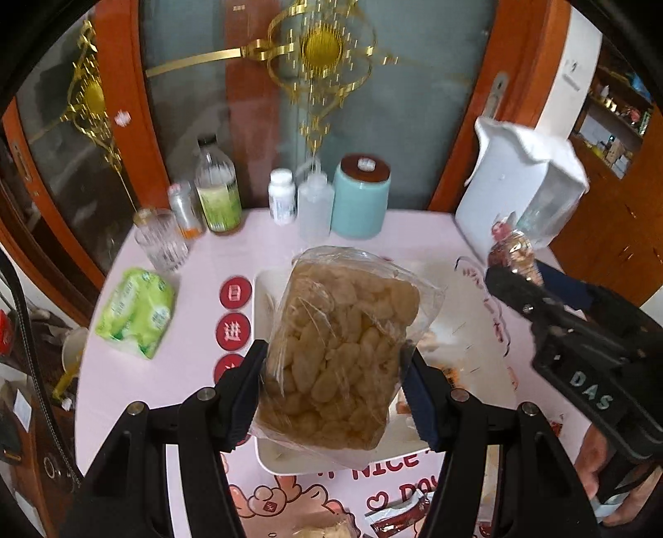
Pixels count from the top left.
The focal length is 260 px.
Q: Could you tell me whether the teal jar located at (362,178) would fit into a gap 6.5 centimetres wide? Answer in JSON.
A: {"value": false}
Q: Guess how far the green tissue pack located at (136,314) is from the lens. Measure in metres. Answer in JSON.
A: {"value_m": 0.305}
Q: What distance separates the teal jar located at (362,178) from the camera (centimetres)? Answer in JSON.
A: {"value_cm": 38.8}
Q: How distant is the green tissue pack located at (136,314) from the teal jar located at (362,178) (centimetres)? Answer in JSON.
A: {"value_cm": 41.7}
